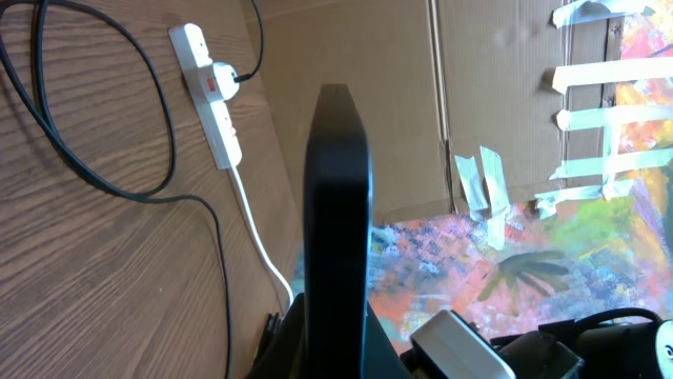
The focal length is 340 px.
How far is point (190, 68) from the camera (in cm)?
46.9
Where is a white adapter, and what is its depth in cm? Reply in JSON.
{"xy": [208, 77], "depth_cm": 46.1}
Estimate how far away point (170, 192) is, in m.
0.395
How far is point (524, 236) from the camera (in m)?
1.001
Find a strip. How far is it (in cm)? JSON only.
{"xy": [625, 70], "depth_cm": 81.7}
